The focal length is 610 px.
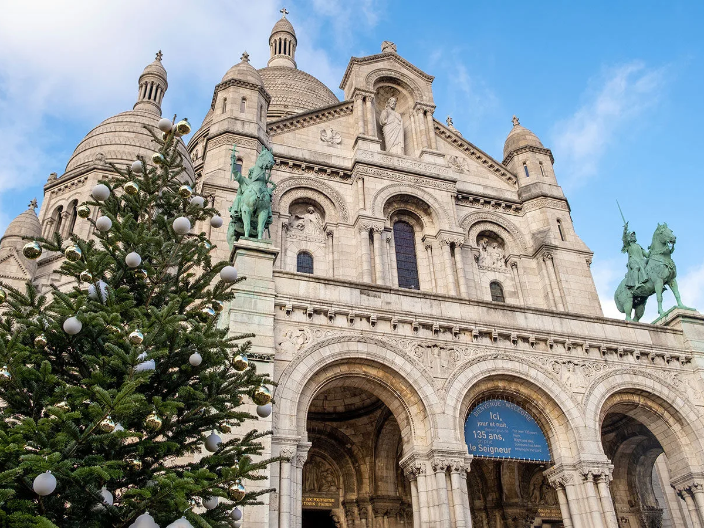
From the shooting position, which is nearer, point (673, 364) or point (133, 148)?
point (673, 364)

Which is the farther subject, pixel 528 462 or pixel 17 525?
pixel 528 462

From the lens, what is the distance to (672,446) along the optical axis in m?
16.3

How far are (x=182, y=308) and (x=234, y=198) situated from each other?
11.7 m

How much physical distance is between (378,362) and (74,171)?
2363 cm

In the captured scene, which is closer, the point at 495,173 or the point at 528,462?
the point at 528,462

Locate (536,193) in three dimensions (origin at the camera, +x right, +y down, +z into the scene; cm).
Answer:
(750, -285, 2518)

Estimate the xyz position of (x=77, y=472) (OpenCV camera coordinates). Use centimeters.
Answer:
(-276, 209, 602)

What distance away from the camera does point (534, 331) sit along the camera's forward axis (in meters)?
15.9

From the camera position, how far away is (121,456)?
282 inches

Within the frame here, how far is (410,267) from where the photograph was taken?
2259cm

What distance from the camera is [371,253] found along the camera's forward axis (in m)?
21.5

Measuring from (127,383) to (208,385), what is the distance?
193 centimetres

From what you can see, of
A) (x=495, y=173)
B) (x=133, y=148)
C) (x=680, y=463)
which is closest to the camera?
(x=680, y=463)

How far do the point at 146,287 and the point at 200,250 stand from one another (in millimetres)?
962

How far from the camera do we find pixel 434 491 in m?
13.1

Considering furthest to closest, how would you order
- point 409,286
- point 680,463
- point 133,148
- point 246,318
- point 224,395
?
point 133,148
point 409,286
point 680,463
point 246,318
point 224,395

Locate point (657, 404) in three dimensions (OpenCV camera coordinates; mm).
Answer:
(8034, 3701, 16433)

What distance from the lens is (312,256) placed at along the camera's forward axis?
21.6 meters

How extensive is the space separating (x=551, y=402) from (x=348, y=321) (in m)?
5.44

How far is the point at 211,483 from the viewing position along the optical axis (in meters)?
6.85

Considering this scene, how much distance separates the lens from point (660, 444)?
55.8ft

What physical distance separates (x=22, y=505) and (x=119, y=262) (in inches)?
143
